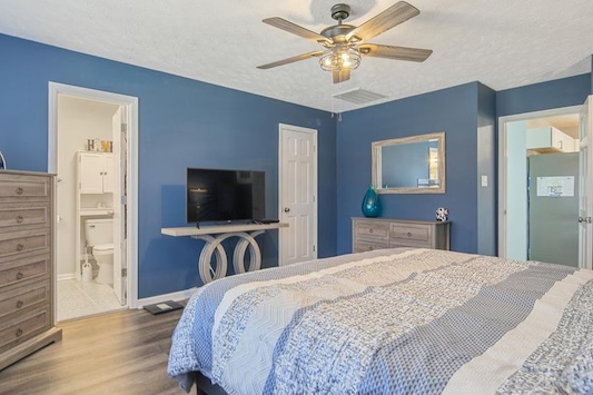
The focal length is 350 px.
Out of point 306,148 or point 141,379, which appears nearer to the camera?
point 141,379

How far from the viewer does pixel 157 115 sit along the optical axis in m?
3.71

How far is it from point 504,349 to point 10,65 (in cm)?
381

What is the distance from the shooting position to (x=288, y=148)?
5.01 metres

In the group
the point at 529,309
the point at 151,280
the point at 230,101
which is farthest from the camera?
the point at 230,101

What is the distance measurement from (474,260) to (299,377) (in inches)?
64.7

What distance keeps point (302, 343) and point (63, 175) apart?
490cm

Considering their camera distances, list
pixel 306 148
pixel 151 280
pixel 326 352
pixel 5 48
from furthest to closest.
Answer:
pixel 306 148, pixel 151 280, pixel 5 48, pixel 326 352

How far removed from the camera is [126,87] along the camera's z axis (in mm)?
3488

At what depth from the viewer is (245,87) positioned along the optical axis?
4.30m

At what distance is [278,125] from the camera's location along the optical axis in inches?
191

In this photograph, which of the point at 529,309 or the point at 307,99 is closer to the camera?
the point at 529,309

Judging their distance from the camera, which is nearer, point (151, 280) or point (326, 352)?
point (326, 352)

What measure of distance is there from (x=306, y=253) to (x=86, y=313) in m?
2.92

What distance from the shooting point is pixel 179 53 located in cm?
325

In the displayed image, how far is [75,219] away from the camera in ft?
15.9

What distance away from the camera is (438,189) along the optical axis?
4.43 metres

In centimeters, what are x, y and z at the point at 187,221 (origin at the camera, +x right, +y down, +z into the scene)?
(-114, 26, 362)

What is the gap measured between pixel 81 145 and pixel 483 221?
542 centimetres

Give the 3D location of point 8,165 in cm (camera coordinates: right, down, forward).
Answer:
(-237, -26, 284)

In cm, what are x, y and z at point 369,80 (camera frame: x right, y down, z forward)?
(83, -132, 402)

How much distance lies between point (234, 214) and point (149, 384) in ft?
6.92

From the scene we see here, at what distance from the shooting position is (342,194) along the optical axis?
5.60 meters
